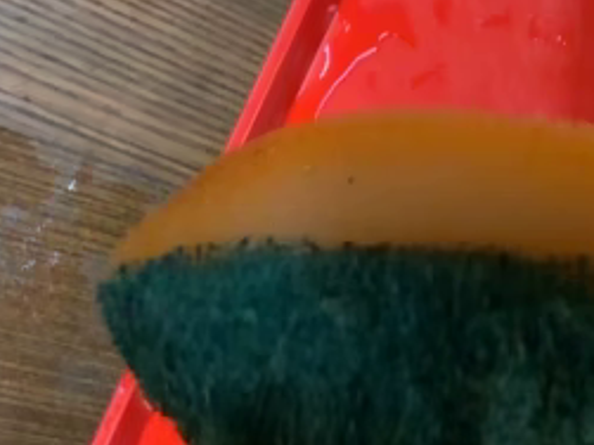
(1) Do you see a sponge anywhere?
Solution: yes
(2) Report the point-to-point distance between the surface at [202, 50] and the surface at [157, 195]. In centimeters, please. Roughly is fine.
Solution: 4
(3) Which of the two, the surface at [472, 20] or the surface at [554, 394], is further from the camera?
Solution: surface at [472, 20]
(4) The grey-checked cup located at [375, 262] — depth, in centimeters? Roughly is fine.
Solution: no grey-checked cup in view
